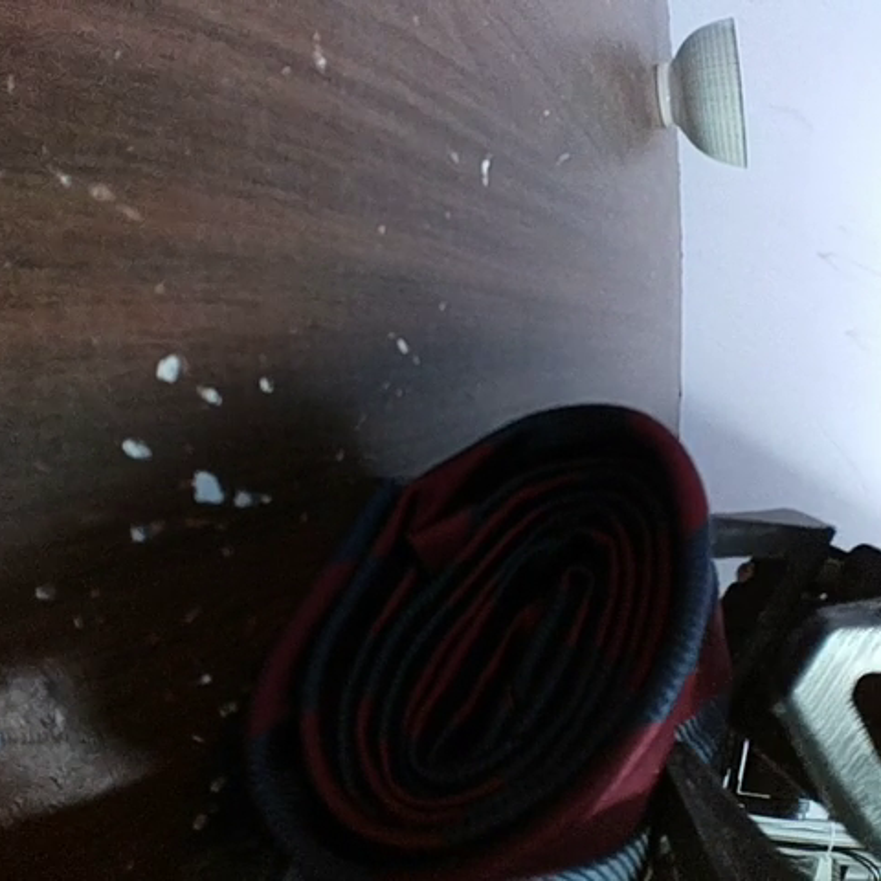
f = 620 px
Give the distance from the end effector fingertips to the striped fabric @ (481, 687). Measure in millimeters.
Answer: 26 millimeters.
